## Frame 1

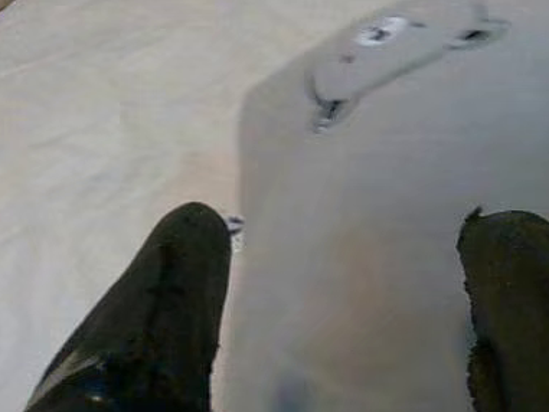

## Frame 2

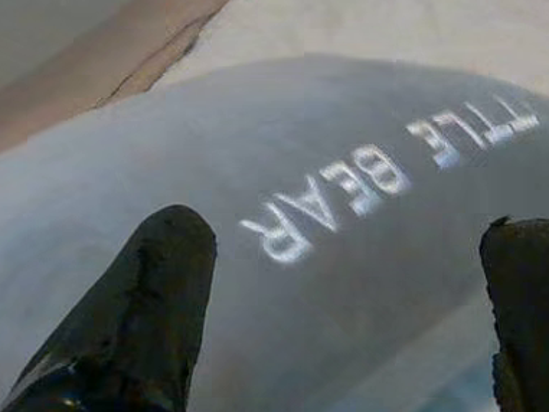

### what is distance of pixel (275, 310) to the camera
0.176 m

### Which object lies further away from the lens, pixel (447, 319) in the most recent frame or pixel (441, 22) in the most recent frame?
pixel (441, 22) in the most recent frame

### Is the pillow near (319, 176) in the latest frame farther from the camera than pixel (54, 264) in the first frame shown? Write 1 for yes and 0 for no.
0

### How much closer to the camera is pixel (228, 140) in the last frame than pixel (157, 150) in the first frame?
0.188 m

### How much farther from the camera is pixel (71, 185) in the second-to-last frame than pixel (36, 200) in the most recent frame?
0.183 m

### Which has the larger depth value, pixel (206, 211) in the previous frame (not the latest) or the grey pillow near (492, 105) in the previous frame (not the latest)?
the grey pillow near (492, 105) in the previous frame (not the latest)

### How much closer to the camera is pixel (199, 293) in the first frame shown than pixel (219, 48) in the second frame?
0.566 m

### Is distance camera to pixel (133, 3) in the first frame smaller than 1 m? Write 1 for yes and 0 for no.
1

